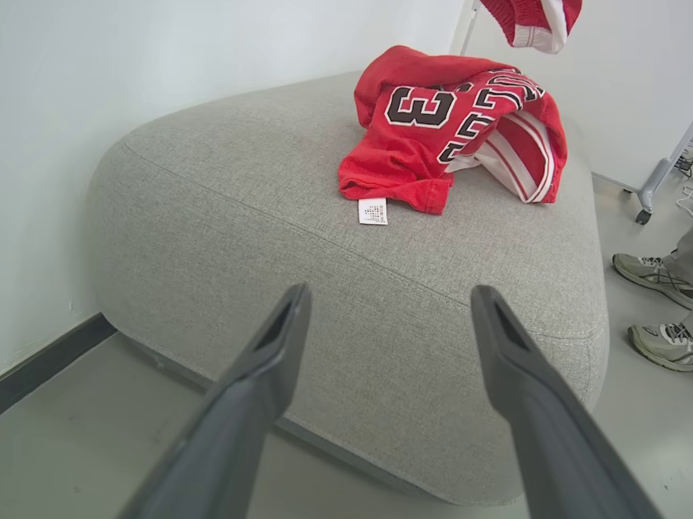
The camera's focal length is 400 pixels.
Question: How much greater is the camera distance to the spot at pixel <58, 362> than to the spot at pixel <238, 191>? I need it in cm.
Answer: About 16.1 cm

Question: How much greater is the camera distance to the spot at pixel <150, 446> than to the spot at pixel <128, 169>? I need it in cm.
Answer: About 9.4 cm

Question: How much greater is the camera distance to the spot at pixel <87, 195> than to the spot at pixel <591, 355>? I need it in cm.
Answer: About 11.5 cm

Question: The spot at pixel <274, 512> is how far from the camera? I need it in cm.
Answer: About 45.9 cm

